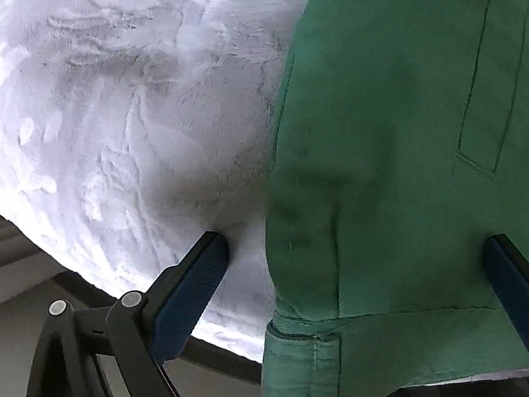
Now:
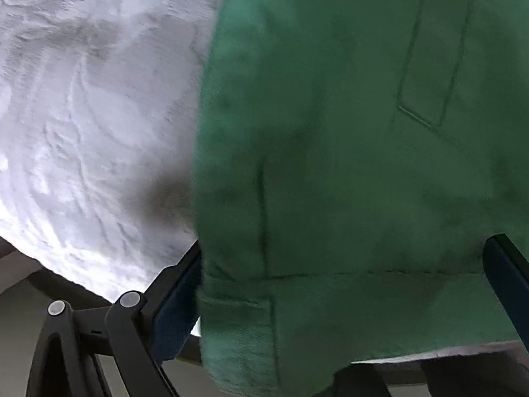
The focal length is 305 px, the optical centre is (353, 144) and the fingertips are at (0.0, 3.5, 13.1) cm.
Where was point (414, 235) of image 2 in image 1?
[467, 275]
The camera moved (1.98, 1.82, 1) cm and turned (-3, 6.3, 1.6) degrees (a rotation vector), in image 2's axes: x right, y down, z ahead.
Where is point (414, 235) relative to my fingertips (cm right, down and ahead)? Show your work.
Match in image 1: (467, 275)
Lens distortion: too large to triangulate
Estimated depth: about 11.5 cm
Right of the camera: about 2.4 cm
Down from the camera: about 3.6 cm
From the fingertips = (right, down, depth) - fingertips = (2.4, 3.6, 11.5) - (0.0, 3.5, 13.1) = (2.4, 0.1, -1.6) cm
Would the fingertips close on that exact spot? maybe
